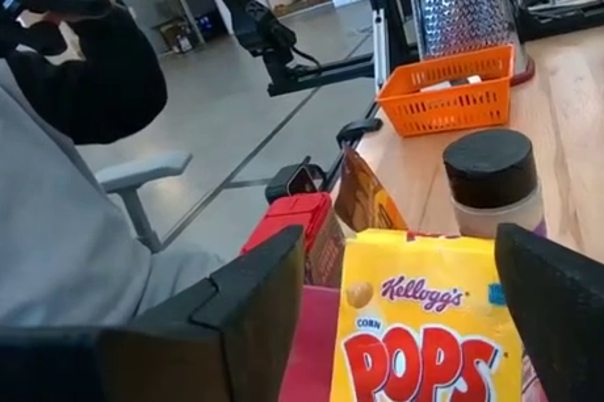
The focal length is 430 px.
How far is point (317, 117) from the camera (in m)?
3.305
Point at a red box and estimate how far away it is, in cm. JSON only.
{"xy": [305, 210], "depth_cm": 28.1}
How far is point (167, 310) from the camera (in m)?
0.062
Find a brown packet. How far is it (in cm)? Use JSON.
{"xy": [365, 206], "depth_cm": 20.7}
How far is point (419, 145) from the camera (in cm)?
48.8
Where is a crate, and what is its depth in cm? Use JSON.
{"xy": [462, 107], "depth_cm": 46.2}
